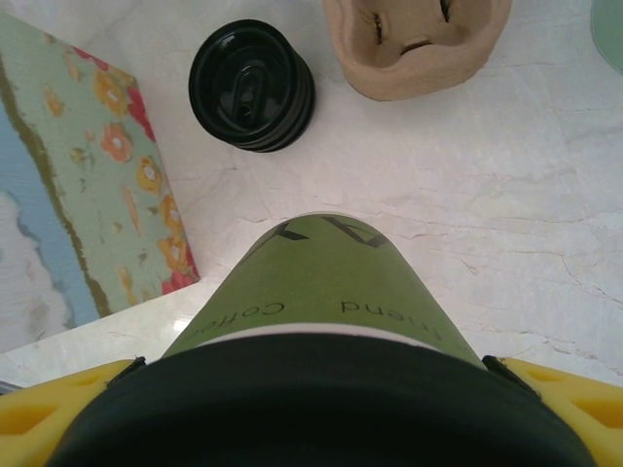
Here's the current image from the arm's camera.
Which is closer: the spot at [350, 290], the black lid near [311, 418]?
The black lid near [311, 418]
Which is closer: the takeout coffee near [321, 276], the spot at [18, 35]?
The takeout coffee near [321, 276]
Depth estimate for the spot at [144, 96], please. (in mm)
~370mm
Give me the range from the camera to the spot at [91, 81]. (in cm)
~30.8cm
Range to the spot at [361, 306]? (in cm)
~7.1cm
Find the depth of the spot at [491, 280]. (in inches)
~12.1in
